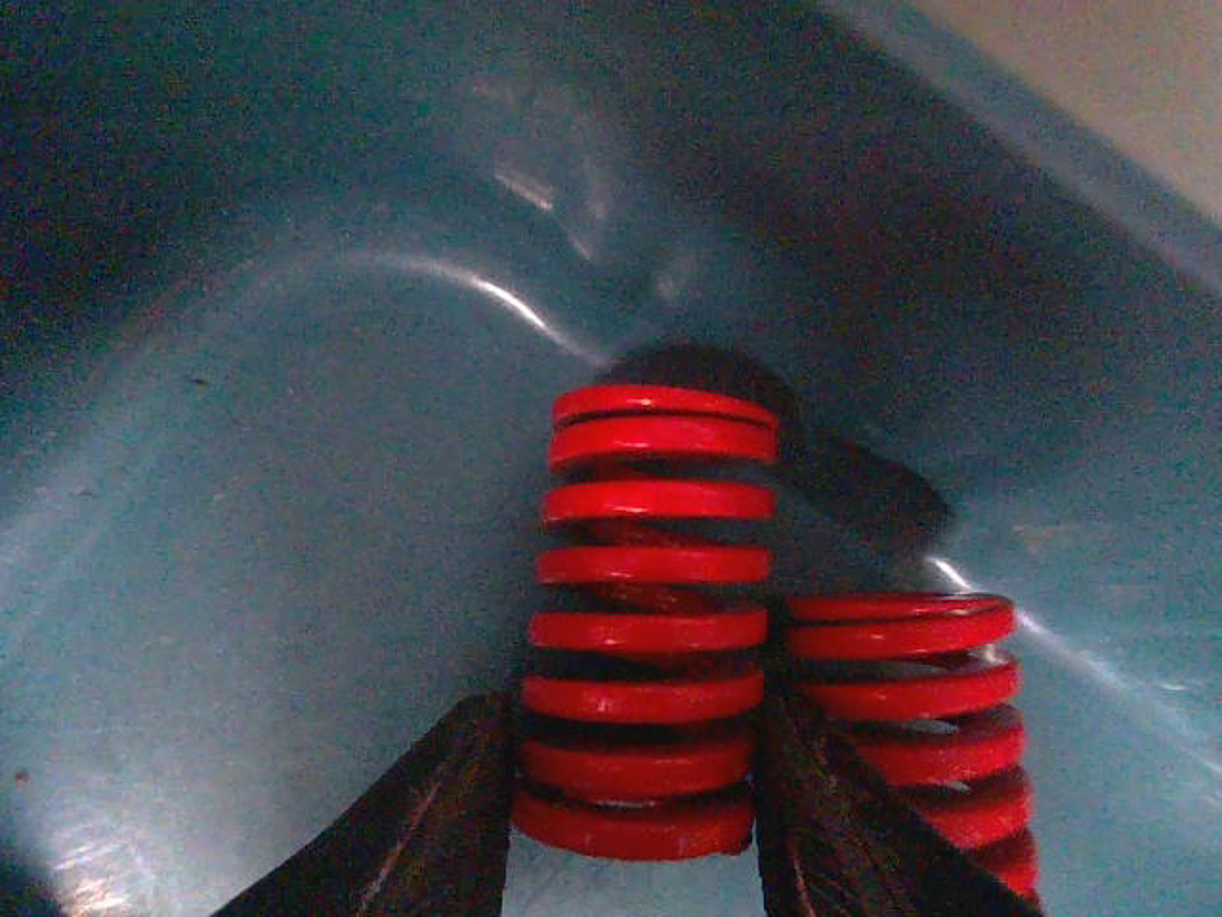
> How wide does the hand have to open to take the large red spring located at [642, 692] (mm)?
roughly 27 millimeters
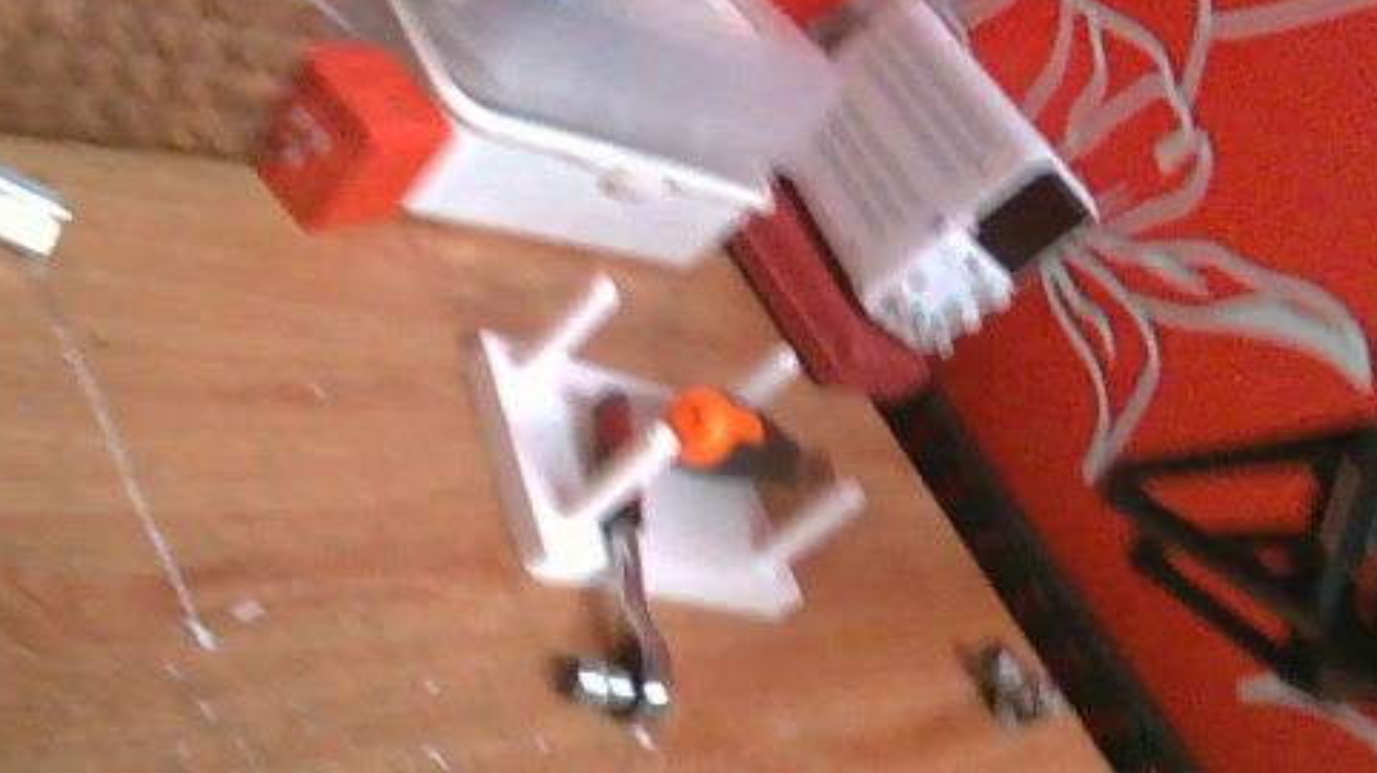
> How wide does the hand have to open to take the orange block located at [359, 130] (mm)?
roughly 64 millimeters
